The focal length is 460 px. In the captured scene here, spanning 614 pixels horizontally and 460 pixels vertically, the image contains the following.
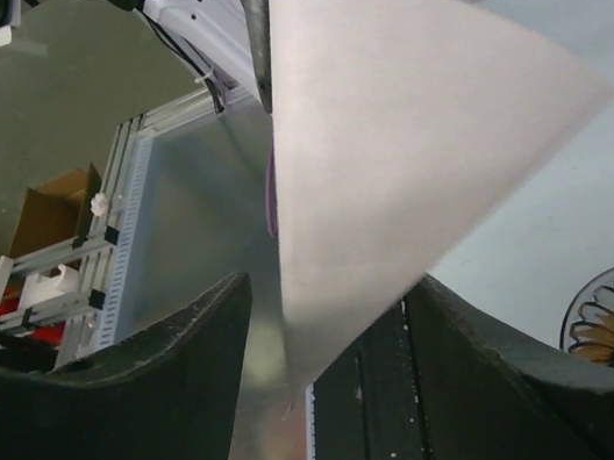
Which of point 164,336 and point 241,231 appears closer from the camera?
point 164,336

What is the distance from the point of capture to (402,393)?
471mm

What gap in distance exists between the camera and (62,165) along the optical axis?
1719mm

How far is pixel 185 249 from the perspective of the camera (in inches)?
29.11

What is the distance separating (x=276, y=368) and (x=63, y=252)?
538mm

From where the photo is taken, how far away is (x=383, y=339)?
1.664 ft

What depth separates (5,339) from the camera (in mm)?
861

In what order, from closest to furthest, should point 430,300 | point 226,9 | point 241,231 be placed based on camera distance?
1. point 430,300
2. point 226,9
3. point 241,231

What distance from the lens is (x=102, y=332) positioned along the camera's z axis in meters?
0.742

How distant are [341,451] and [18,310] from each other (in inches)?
26.99

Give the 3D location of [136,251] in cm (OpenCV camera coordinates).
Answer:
(-29.2, 3.7, 79.7)

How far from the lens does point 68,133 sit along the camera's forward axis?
1722 mm

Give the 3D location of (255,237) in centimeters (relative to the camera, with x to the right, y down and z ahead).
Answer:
(-7.5, 1.1, 67.6)

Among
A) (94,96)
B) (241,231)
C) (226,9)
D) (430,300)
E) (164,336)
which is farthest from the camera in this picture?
(94,96)

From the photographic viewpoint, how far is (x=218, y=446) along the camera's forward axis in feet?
0.352

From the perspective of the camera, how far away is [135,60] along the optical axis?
5.020 feet

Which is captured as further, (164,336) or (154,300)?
(154,300)

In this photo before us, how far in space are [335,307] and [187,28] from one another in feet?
1.395

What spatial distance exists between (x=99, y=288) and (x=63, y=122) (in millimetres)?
1164

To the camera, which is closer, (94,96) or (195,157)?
(195,157)

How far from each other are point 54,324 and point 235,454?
1.497ft

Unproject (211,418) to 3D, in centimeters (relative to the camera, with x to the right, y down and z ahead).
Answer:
(-2.1, 4.2, 10.2)

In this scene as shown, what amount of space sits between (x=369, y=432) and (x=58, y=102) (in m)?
1.687
